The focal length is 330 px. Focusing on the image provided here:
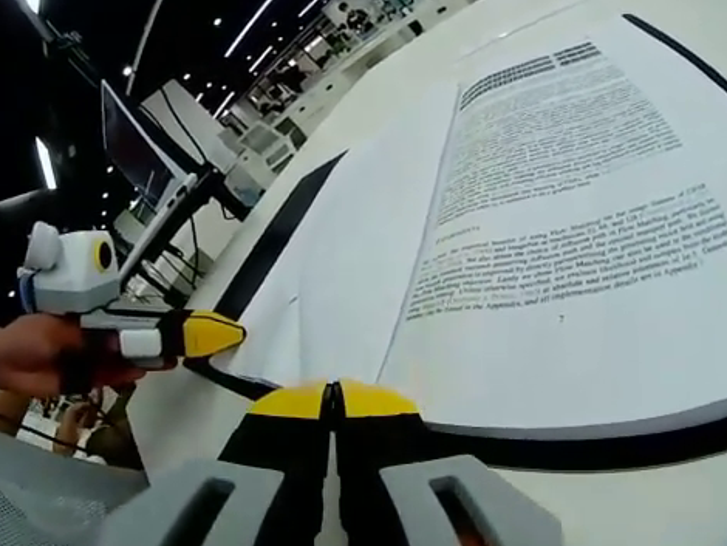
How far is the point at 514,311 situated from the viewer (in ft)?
0.333

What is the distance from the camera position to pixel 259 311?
0.840 ft

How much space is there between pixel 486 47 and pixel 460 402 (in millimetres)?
424

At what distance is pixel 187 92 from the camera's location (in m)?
3.878

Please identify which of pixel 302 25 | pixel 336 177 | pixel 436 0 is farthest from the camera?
pixel 302 25

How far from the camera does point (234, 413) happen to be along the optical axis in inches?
7.51

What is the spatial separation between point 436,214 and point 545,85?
0.124 m

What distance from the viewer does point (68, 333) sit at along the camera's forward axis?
0.167 m

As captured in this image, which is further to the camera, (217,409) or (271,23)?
(271,23)

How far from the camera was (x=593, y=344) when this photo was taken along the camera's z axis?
0.242ft

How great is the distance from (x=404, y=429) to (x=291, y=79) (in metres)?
5.373

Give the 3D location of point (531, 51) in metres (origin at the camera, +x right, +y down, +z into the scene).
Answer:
(0.156, -0.188, 0.212)

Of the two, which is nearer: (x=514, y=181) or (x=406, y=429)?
(x=406, y=429)

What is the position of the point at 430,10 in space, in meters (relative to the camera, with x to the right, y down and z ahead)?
(0.522, -1.752, 1.658)

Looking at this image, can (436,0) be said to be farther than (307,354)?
Yes

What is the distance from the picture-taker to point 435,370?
0.109 metres

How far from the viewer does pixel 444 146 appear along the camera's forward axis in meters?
0.217

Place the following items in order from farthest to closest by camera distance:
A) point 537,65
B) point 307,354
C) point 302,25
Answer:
point 302,25, point 537,65, point 307,354

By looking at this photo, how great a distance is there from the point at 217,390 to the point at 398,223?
18.6cm

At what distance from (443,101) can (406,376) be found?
266 millimetres

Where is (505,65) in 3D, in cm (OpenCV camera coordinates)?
(13.4, -18.0, 23.1)

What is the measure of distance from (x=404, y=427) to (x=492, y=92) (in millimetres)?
243

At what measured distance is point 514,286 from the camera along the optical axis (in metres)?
0.108
